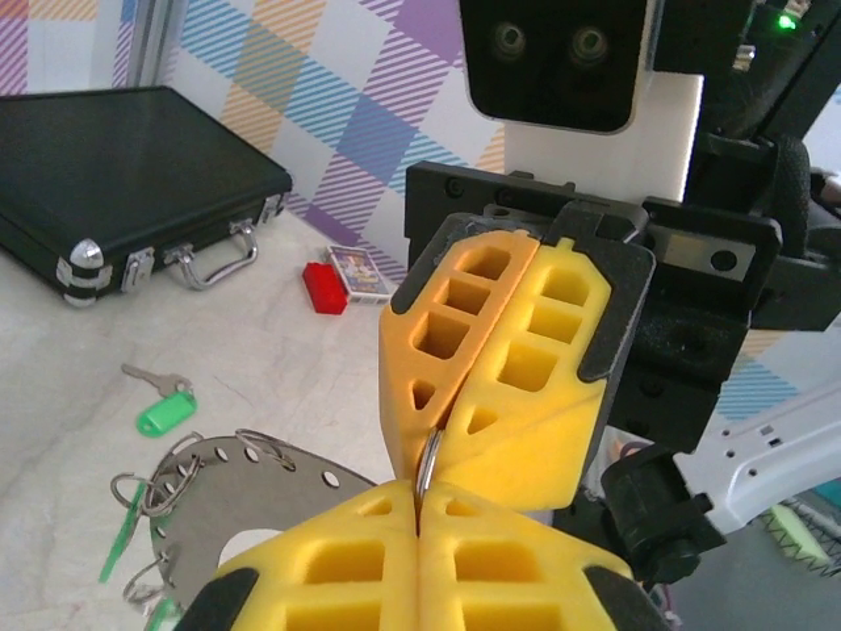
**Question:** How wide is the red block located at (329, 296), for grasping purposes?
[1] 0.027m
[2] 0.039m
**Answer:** 2

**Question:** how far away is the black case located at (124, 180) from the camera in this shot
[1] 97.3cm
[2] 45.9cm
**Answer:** 2

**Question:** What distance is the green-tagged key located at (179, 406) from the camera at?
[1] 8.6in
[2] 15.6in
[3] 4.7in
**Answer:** 2

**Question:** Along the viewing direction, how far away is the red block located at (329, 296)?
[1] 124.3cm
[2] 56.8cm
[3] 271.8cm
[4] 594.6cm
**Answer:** 2

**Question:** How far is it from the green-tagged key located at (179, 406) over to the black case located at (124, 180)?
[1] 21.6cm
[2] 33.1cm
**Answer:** 1

